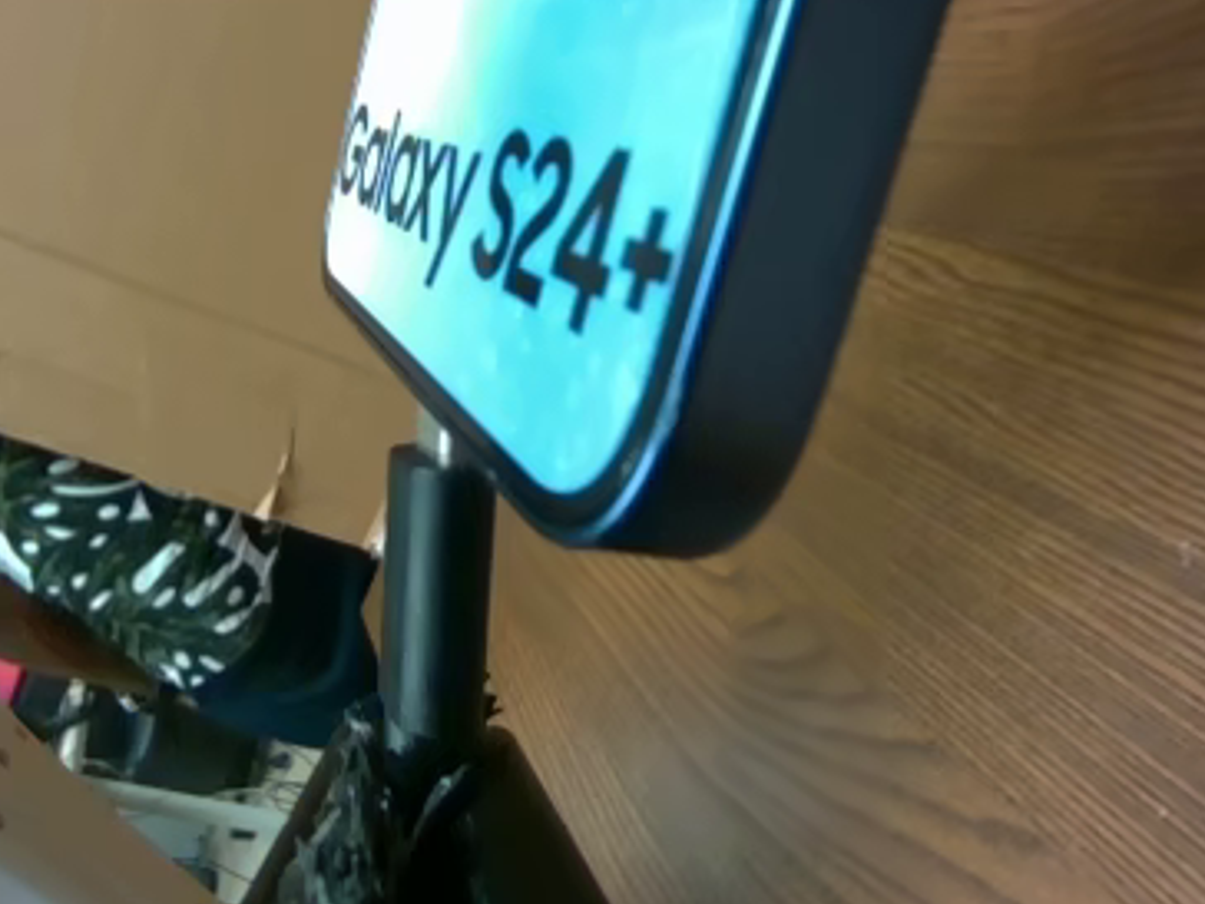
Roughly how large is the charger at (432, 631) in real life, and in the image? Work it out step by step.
Actual size: about 2.3 cm
Edges: (426, 764), (442, 456)
Size in pixels = sqrt((442 - 426)^2 + (764 - 456)^2) = 308 px
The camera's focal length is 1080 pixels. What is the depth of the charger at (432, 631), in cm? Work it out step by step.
Depth = focal length * actual size / size in pixels = 1080 * 2.3 / 308 = 8.1 cm
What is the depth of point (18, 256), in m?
0.818
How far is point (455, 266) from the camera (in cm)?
7.1
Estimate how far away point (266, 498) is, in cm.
92.5
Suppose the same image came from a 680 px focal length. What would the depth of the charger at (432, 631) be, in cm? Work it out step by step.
Depth = focal length * actual size / size in pixels = 680 * 2.3 / 308 = 5.1 cm
